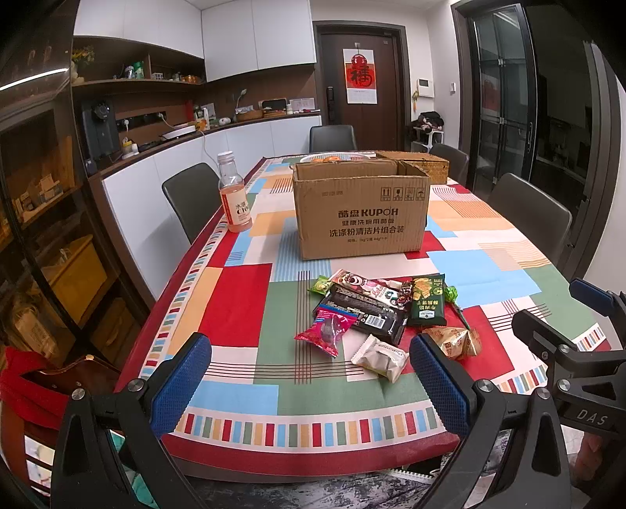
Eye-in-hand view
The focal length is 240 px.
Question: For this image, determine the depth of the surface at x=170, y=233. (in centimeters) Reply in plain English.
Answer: The surface at x=170, y=233 is at a depth of 115.1cm.

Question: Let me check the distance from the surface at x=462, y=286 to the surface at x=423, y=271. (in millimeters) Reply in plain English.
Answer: Going straight from the surface at x=462, y=286 to the surface at x=423, y=271 covers 77mm.

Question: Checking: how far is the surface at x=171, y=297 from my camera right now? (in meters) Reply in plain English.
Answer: The surface at x=171, y=297 is at a depth of 0.385m.

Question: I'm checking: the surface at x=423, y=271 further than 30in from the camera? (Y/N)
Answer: N

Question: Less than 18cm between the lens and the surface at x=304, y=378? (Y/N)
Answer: N

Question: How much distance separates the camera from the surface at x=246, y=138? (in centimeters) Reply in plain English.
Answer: Measured from the camera, the surface at x=246, y=138 is 202.5cm away.

